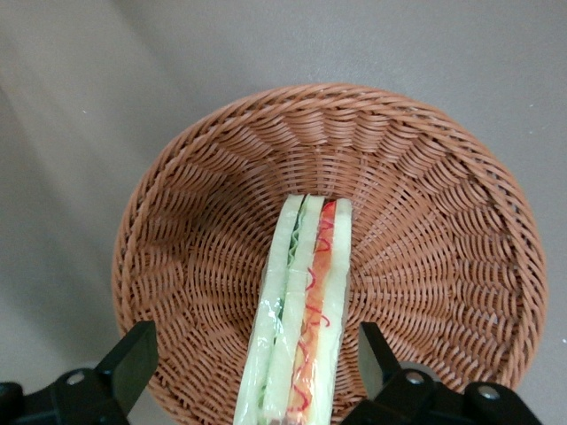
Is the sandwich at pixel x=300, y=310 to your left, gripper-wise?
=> no
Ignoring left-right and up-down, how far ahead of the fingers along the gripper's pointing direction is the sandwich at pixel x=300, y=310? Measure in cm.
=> 3.5
